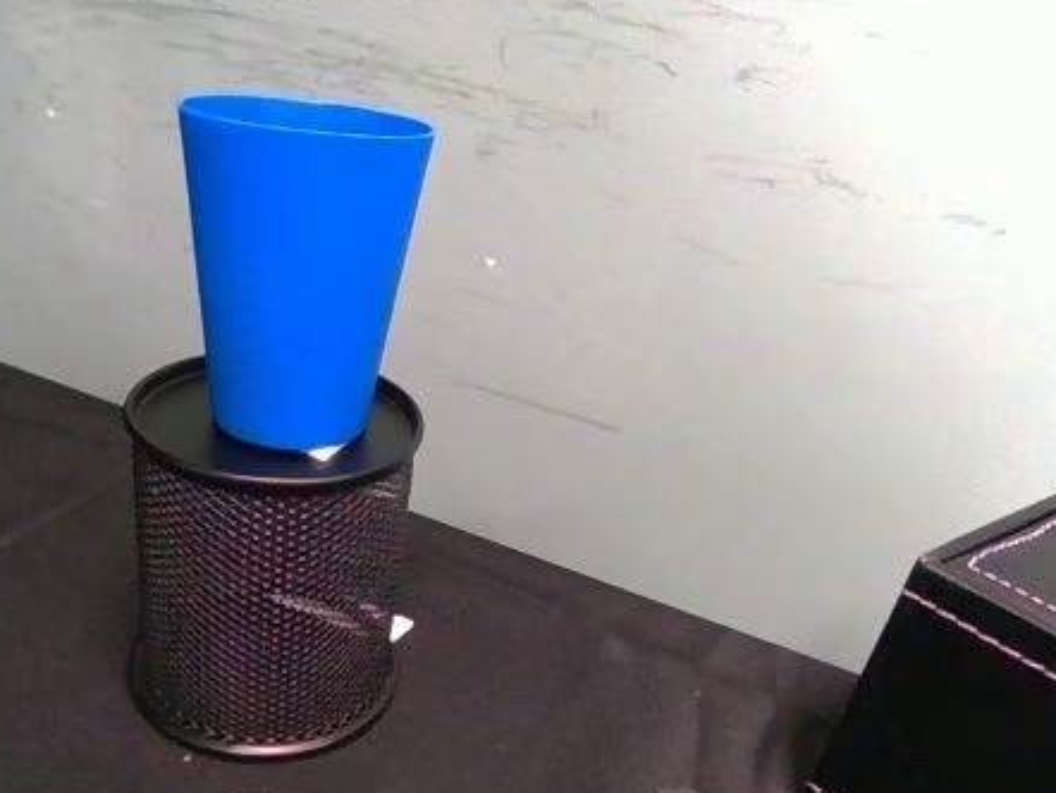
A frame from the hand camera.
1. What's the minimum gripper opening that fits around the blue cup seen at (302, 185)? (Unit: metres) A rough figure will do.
About 0.05 m
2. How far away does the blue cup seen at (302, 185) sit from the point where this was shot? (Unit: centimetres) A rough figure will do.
About 21 cm
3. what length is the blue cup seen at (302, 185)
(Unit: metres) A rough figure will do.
About 0.10 m
